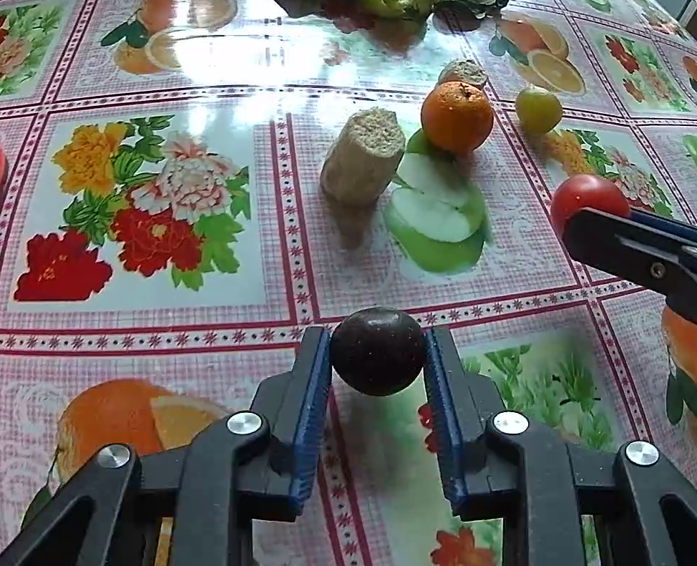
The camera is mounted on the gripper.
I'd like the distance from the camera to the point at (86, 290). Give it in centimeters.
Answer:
About 13.7 centimeters.
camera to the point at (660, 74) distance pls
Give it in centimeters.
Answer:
About 29.5 centimeters.
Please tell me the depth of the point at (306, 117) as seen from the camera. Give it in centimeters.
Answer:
About 19.4 centimeters.
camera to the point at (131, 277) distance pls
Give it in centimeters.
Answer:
About 14.3 centimeters.
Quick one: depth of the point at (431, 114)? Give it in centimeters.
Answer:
About 18.9 centimeters.
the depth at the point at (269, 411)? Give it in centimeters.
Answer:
About 9.1 centimeters.
